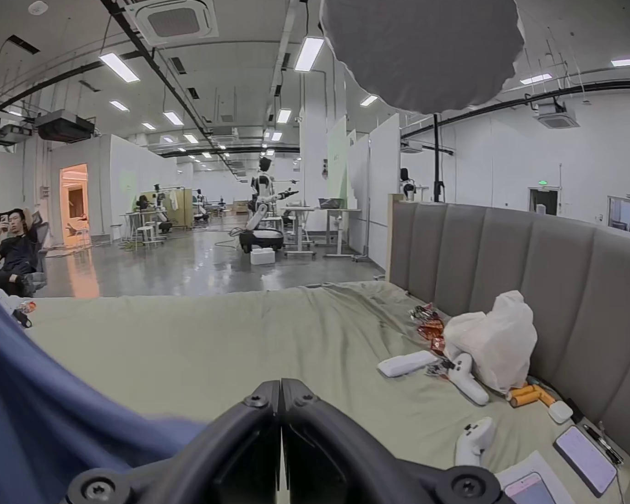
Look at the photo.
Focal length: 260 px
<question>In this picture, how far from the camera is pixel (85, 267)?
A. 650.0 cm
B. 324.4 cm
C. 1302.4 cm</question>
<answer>B. 324.4 cm</answer>
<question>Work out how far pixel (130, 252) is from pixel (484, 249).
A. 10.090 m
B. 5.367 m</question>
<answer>B. 5.367 m</answer>
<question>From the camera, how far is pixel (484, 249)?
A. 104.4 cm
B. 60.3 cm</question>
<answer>B. 60.3 cm</answer>
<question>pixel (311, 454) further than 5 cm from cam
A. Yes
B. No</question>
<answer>A. Yes</answer>
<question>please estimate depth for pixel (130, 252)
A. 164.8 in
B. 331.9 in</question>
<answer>A. 164.8 in</answer>
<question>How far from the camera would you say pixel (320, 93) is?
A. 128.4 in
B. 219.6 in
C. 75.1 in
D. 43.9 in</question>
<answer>B. 219.6 in</answer>
